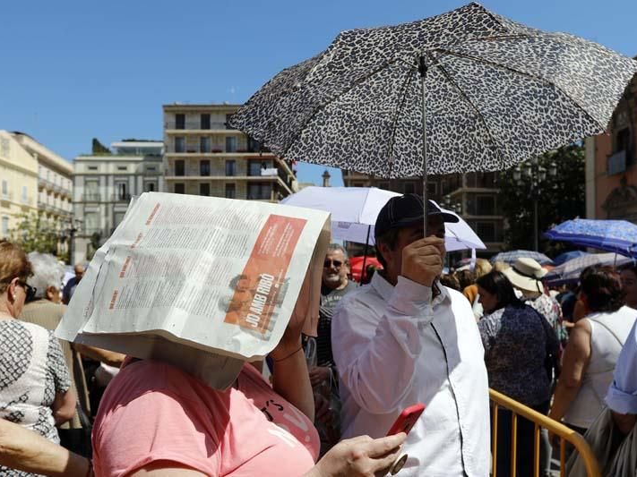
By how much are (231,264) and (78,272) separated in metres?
12.4

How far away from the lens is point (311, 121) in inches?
113

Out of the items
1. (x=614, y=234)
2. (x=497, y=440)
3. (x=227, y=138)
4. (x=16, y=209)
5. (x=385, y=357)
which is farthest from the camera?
(x=227, y=138)

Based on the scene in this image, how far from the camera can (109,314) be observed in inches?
48.3

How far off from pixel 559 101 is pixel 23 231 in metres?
62.1

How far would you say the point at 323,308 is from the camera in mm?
4301

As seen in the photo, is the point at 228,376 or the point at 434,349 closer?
the point at 228,376

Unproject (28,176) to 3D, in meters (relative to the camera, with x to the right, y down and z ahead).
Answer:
(-28.85, -6.15, 63.44)

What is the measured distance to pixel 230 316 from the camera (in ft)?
3.85

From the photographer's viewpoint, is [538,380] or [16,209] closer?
[538,380]

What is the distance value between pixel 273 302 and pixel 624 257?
8.63 meters

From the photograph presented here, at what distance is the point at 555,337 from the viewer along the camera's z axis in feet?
17.1

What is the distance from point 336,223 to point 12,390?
3.49 m

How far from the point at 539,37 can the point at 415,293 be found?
3.55ft

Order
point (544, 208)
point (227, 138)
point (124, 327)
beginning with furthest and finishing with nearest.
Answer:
point (227, 138), point (544, 208), point (124, 327)

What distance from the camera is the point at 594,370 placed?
4.17m

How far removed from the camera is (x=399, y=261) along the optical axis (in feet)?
7.50

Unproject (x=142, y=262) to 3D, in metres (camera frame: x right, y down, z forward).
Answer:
(-0.35, 0.05, 1.27)

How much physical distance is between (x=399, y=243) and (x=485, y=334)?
2.99 meters

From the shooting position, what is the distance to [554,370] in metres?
5.90

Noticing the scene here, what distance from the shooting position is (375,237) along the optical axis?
7.76 ft

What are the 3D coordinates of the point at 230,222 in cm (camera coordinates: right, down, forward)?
(-18, -3, 131)
